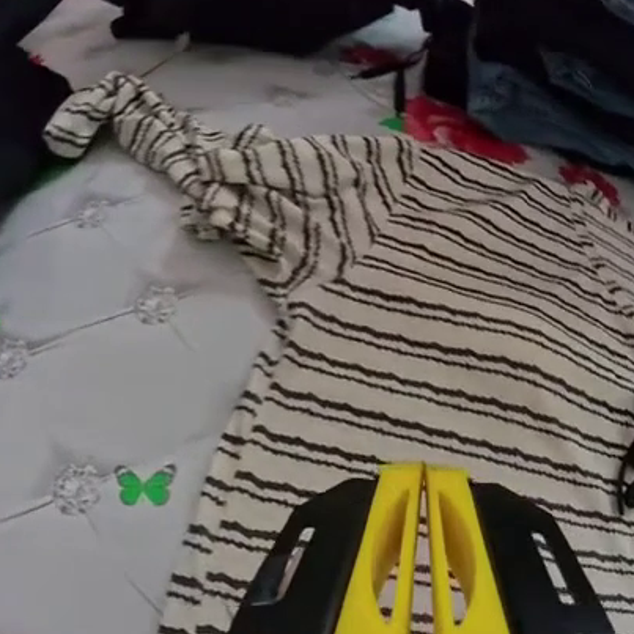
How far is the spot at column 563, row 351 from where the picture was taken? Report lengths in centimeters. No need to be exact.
Looks like 32 centimeters.
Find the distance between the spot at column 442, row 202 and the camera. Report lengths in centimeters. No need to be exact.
Depth: 40 centimeters.
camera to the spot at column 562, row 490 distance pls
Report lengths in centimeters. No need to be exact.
Its depth is about 25 centimeters.
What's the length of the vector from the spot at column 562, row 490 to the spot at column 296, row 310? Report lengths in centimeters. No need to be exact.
Straight line: 22 centimeters.
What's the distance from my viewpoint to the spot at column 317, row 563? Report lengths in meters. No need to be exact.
The depth is 0.08 meters.
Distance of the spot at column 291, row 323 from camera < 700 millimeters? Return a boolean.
true
